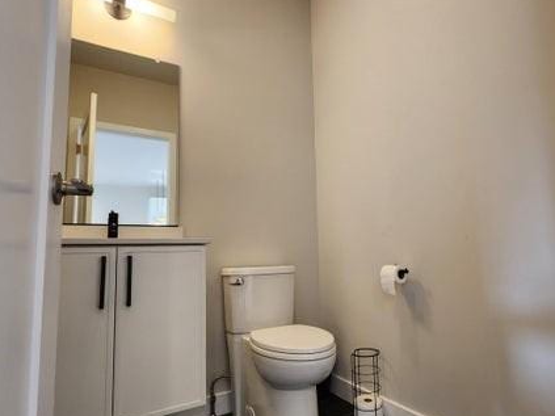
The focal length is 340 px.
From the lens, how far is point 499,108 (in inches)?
44.9

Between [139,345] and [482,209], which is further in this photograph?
[139,345]

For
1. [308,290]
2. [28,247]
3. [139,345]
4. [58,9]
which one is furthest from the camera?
[308,290]

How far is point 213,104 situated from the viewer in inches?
82.7

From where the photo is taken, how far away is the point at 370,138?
1.81m

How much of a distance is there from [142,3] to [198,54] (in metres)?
0.34

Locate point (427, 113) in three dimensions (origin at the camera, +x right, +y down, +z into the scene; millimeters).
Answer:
(677, -420, 1452)

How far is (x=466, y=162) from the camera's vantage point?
1.26 meters

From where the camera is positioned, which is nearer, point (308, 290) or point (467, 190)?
point (467, 190)

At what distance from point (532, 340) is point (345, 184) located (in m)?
1.24

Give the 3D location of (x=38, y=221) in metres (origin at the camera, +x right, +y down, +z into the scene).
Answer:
(-0.42, 0.03, 0.69)

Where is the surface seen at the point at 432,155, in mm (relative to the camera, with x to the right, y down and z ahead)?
(688, -229, 1416)

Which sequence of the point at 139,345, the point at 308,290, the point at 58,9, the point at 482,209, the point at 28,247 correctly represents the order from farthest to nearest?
the point at 308,290
the point at 139,345
the point at 482,209
the point at 58,9
the point at 28,247

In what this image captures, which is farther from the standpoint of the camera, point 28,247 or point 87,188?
point 87,188

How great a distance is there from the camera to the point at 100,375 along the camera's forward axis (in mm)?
1370

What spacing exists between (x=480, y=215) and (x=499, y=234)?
0.10m

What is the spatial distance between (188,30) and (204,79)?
281mm

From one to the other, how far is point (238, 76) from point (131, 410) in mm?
1803

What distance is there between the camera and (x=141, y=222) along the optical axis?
188 cm

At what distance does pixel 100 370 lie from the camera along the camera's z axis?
1.37 meters

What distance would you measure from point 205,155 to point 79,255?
34.1 inches

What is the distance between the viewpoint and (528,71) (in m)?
1.06

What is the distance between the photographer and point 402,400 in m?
1.49
